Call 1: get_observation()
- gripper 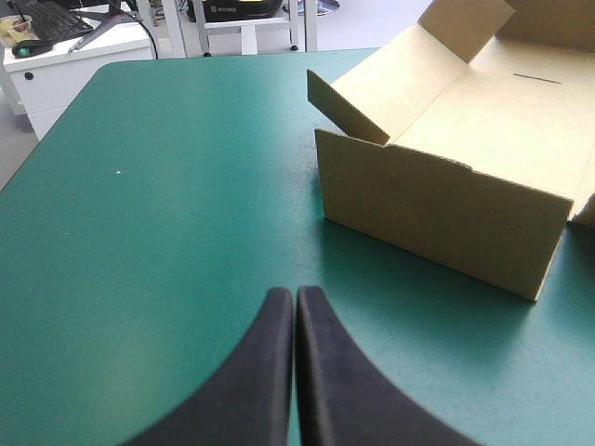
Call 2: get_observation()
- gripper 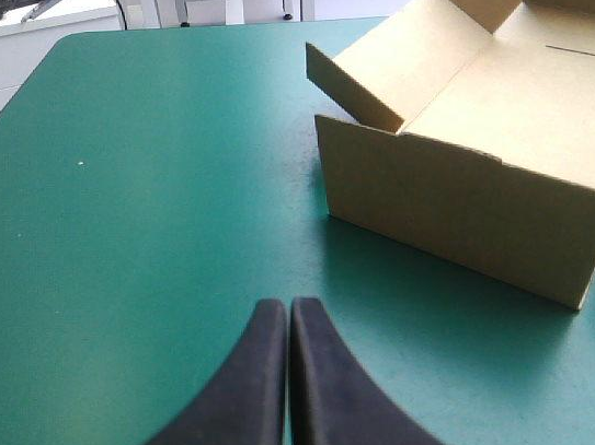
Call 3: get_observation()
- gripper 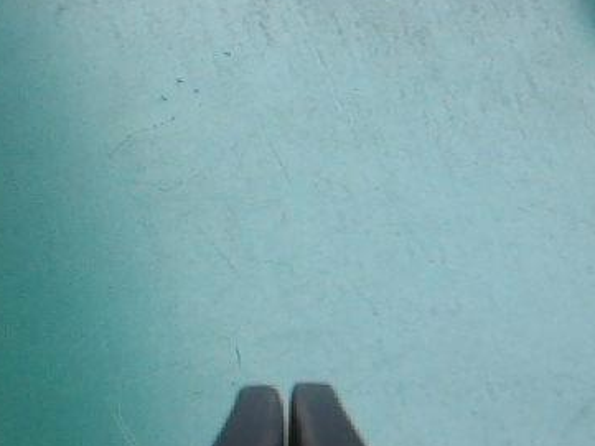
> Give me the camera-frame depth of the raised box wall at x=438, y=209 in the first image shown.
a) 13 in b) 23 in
a
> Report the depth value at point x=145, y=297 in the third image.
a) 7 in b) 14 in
b
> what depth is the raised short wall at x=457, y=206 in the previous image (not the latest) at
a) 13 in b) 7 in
a
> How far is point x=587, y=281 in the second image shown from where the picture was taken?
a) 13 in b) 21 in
a
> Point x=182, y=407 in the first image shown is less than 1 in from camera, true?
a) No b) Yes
a
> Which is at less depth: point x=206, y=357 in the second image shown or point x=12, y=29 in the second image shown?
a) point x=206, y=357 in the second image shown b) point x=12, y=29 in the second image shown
a
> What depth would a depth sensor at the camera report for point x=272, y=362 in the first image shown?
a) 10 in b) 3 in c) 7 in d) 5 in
b
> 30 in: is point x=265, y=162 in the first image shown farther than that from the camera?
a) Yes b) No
b
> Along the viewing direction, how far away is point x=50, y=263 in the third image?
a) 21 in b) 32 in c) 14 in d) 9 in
c
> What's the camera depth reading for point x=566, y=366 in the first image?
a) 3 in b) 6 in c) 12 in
c
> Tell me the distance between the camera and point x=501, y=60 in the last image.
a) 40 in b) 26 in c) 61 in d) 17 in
d
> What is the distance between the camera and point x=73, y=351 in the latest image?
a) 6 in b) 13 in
b
